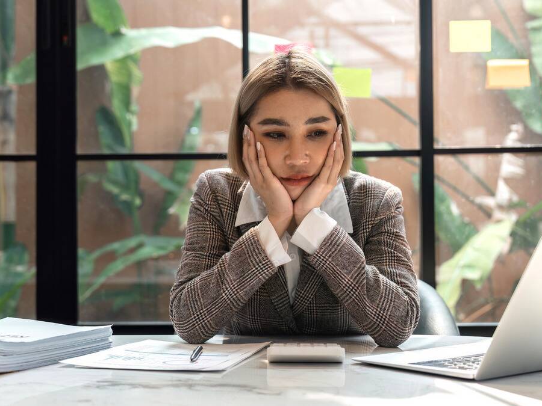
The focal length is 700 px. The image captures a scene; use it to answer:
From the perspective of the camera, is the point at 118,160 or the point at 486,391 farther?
the point at 118,160

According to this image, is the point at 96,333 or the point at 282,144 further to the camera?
the point at 282,144

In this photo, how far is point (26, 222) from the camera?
2862 mm

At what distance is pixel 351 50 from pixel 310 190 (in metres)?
1.35

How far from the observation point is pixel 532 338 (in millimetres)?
991

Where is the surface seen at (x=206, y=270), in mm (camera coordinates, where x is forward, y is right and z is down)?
(1658, -153, 159)

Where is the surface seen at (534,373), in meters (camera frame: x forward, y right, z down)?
(1.05, 0.39, 0.25)

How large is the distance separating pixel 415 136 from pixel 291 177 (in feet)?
4.05

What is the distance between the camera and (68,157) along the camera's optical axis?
9.22ft

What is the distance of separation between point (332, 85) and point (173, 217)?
133cm

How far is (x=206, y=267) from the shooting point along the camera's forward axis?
65.7 inches

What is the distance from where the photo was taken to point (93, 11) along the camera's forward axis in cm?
286

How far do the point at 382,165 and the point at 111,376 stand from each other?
1.96m

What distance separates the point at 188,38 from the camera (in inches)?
113

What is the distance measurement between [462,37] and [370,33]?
363mm

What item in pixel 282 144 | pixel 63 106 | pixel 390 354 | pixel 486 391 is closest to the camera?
pixel 486 391

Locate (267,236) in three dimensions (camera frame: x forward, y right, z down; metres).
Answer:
(1.53, -0.01, 0.07)

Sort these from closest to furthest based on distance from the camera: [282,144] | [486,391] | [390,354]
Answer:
[486,391] → [390,354] → [282,144]

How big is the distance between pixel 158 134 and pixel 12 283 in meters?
0.86

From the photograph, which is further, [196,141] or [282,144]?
[196,141]

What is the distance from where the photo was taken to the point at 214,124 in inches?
113

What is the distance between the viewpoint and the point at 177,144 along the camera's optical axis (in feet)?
9.41

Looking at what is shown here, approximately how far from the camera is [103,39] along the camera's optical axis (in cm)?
286
